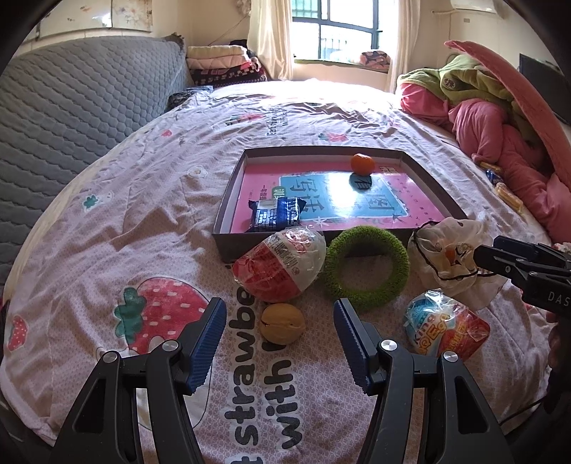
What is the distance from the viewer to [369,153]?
36.2cm

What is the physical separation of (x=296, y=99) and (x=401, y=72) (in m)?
2.488

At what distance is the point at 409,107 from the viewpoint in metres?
0.730

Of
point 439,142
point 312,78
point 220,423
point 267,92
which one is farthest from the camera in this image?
point 312,78

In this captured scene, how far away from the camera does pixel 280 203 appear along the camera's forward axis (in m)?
0.239

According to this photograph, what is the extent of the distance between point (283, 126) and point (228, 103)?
0.399 m

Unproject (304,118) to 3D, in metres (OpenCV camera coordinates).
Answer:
(0.066, -0.367, 0.563)

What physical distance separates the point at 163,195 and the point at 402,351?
1.129ft

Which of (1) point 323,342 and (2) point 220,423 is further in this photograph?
(1) point 323,342

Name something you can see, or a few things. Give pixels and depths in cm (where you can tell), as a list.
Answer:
- walnut [282, 323]: 15.4 cm
- large red-and-white surprise egg [280, 266]: 15.9 cm
- bedsheet [125, 228]: 26.1 cm
- green fuzzy ring [368, 269]
- blue snack packet [276, 212]: 22.9 cm
- shallow cardboard box [232, 185]: 28.7 cm

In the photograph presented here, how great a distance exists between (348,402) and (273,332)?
0.080m

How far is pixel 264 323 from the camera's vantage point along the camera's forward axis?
0.518 feet

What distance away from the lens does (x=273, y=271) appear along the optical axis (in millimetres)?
160

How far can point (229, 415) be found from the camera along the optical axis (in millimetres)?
119

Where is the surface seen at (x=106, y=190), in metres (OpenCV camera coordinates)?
(-0.360, -0.110, 0.334)

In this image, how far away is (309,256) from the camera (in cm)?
16.3

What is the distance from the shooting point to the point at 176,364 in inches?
2.61

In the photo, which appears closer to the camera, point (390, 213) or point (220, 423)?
point (220, 423)
